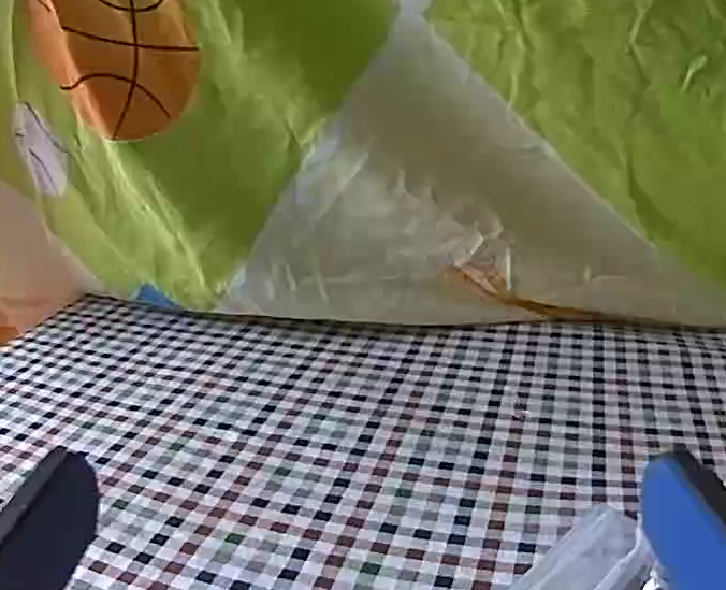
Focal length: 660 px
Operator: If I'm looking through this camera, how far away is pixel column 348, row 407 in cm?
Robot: 34.2 centimetres
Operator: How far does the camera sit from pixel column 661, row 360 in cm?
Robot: 37.2 centimetres
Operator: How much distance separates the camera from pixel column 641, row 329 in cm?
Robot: 41.3 centimetres
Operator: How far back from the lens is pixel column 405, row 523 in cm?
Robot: 25.7 centimetres
